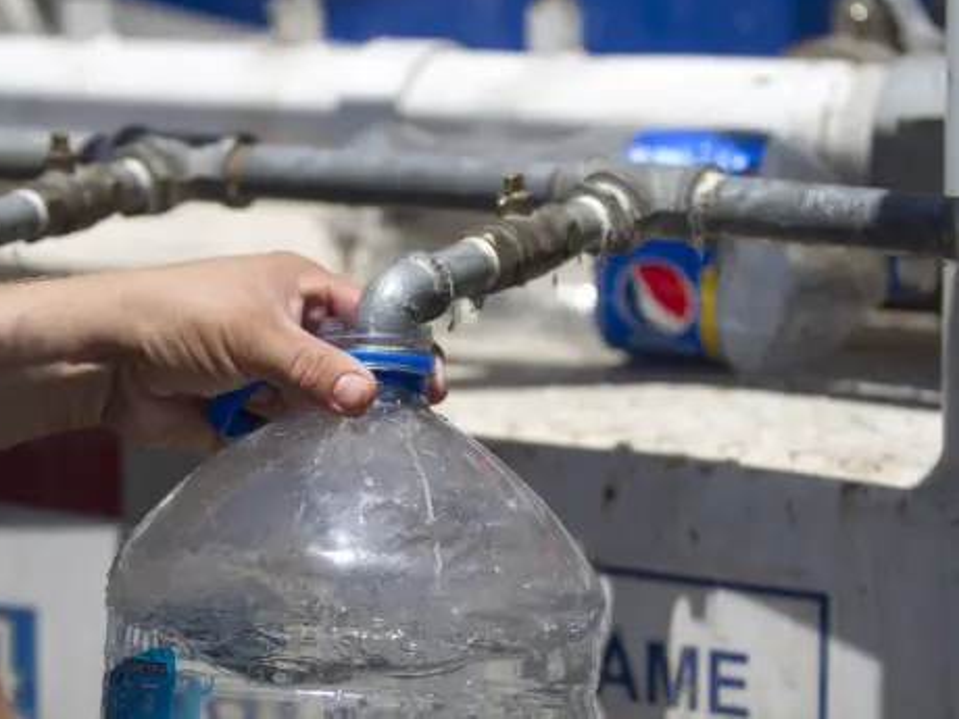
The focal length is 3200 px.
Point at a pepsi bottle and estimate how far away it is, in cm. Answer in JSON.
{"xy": [734, 274], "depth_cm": 156.4}
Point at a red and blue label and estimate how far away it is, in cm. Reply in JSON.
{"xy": [670, 267], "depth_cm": 154.6}
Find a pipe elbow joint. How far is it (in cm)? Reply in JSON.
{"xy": [405, 294], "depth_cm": 125.5}
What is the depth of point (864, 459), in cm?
143.1
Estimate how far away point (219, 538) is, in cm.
134.8
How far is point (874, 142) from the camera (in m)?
1.53
